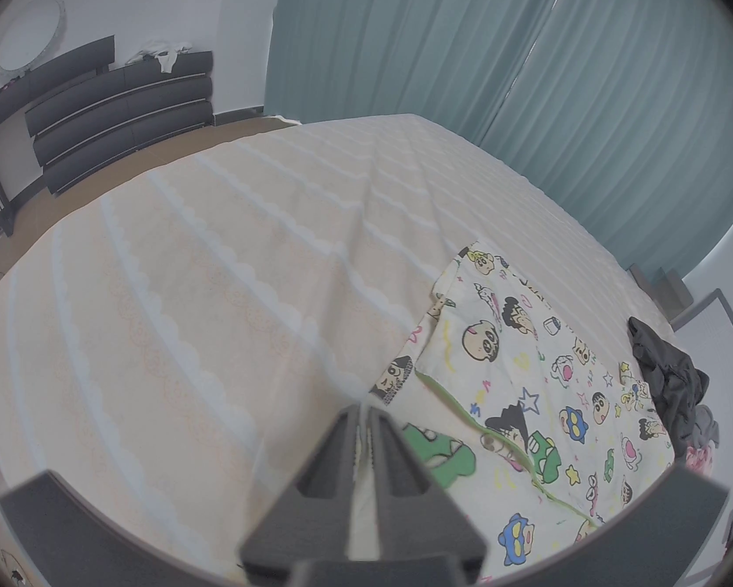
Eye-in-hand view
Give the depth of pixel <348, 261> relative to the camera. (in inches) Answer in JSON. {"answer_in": 8.4}
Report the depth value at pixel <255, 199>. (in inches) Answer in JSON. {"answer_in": 9.4}
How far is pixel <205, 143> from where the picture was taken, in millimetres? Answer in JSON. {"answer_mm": 1064}
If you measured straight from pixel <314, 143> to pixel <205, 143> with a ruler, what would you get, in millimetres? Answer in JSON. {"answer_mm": 1313}
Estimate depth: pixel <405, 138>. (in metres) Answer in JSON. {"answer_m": 0.540}
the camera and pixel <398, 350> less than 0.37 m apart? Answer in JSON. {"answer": true}
